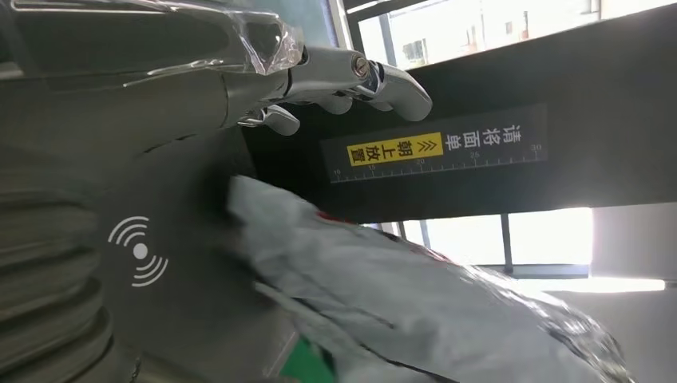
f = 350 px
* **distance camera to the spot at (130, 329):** 245 mm
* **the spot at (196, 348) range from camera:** 295 mm
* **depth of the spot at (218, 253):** 328 mm
